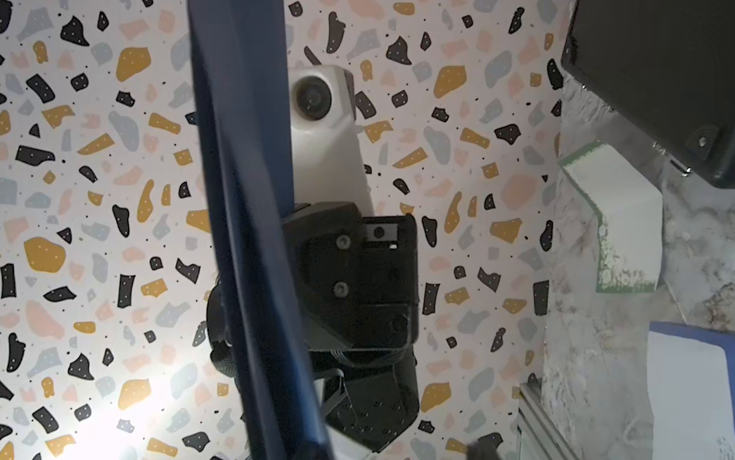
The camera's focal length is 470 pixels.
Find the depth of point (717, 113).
Approx. 29.8 cm.

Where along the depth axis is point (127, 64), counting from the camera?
Approx. 75.3 cm.

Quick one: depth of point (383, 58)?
Approx. 75.0 cm.

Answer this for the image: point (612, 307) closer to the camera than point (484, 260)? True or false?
True.

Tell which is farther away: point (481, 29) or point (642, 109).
Point (481, 29).

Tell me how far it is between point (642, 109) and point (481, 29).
Approx. 41.8 cm.

